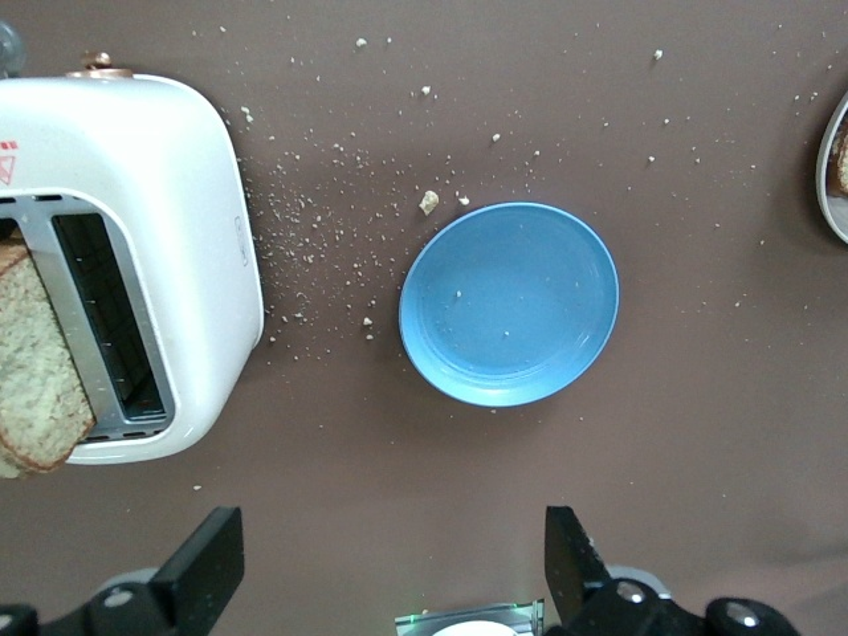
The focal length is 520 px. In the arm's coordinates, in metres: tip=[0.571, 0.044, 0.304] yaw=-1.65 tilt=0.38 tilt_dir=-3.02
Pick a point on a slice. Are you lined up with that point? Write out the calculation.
Slice: at (45, 411)
Where the gripper would land: (385, 236)
Gap right in the image ~ -0.183 m
Gap up in the image ~ -0.029 m
Image right, in the arm's axes = (cos(yaw), sin(yaw)) = (cos(-1.65), sin(-1.65)) = (-0.079, -0.997)
Image up, in the arm's axes = (-sin(yaw), cos(yaw)) = (0.997, -0.079)
Move = gap right * image right + gap up * image up = -0.183 * (-0.079, -0.997) + (-0.029) * (0.997, -0.079) = (-0.014, 0.185) m
New position = tip + move = (0.571, 0.044) + (-0.014, 0.185) = (0.557, 0.229) m
Length of the move = sqrt((-0.014)**2 + 0.185**2) = 0.186 m
Lined up (within 0.02 m)? 0.186 >= 0.02, so no
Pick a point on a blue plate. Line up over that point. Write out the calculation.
Blue plate: at (510, 294)
Where the gripper would land: (385, 236)
Gap right in the image ~ 0.110 m
Gap up in the image ~ -0.058 m
Image right, in the arm's axes = (cos(yaw), sin(yaw)) = (cos(-1.65), sin(-1.65)) = (-0.079, -0.997)
Image up, in the arm's axes = (-sin(yaw), cos(yaw)) = (0.997, -0.079)
Move = gap right * image right + gap up * image up = 0.110 * (-0.079, -0.997) + (-0.058) * (0.997, -0.079) = (-0.067, -0.105) m
New position = tip + move = (0.571, 0.044) + (-0.067, -0.105) = (0.504, -0.061) m
Length of the move = sqrt((-0.067)**2 + (-0.105)**2) = 0.125 m
Lined up to begin with (within 0.02 m)? 0.125 >= 0.02, so no
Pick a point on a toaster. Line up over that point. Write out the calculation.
Toaster: at (122, 195)
Where the gripper would land: (385, 236)
Gap right in the image ~ -0.128 m
Gap up in the image ~ 0.076 m
Image right, in the arm's axes = (cos(yaw), sin(yaw)) = (cos(-1.65), sin(-1.65)) = (-0.079, -0.997)
Image up, in the arm's axes = (-sin(yaw), cos(yaw)) = (0.997, -0.079)
Move = gap right * image right + gap up * image up = -0.128 * (-0.079, -0.997) + 0.076 * (0.997, -0.079) = (0.086, 0.122) m
New position = tip + move = (0.571, 0.044) + (0.086, 0.122) = (0.657, 0.166) m
Length of the move = sqrt(0.086**2 + 0.122**2) = 0.149 m
Lined up to begin with (within 0.02 m)? 0.149 >= 0.02, so no
